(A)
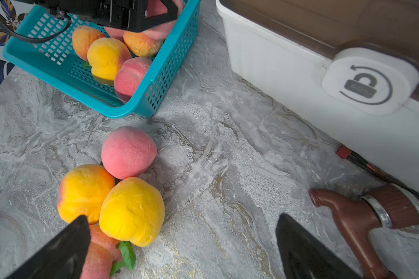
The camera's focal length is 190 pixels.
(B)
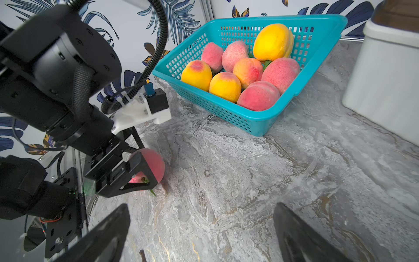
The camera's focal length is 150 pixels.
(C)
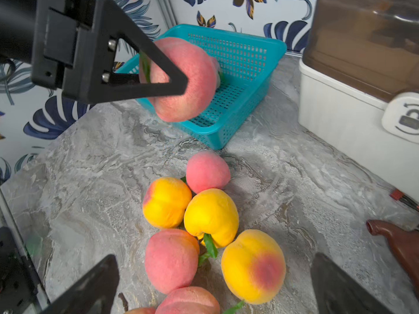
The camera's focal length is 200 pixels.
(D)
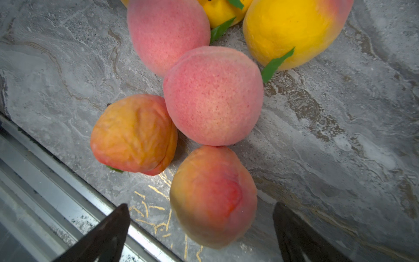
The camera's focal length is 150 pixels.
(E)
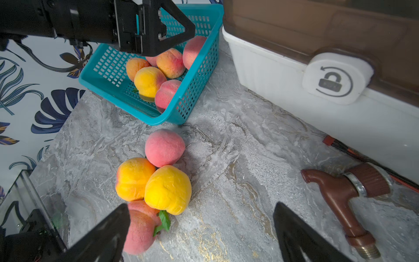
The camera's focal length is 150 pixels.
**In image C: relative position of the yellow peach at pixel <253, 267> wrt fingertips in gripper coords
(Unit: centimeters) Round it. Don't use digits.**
right four centimetres, down twelve centimetres and forward eight centimetres

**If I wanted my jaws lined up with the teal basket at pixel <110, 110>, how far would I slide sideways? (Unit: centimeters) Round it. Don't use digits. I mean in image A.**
left ten centimetres

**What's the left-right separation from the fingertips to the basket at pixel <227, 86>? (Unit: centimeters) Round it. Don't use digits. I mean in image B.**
right five centimetres

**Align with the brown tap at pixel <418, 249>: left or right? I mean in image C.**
right

